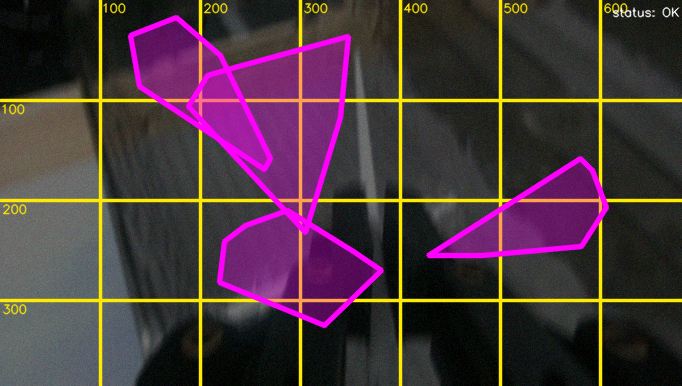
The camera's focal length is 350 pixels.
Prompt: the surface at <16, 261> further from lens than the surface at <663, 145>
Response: No.

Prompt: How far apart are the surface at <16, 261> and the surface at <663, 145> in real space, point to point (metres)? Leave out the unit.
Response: 0.393

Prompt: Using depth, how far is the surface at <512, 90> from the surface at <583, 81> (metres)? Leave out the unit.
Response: 0.139

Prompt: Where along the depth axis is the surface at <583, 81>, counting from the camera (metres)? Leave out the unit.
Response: 0.264

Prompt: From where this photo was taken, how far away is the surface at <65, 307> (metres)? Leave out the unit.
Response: 0.165

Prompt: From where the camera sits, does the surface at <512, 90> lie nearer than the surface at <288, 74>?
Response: Yes.

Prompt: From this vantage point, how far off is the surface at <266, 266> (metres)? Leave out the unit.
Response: 0.180

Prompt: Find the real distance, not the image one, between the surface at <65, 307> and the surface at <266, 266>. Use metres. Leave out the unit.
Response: 0.096

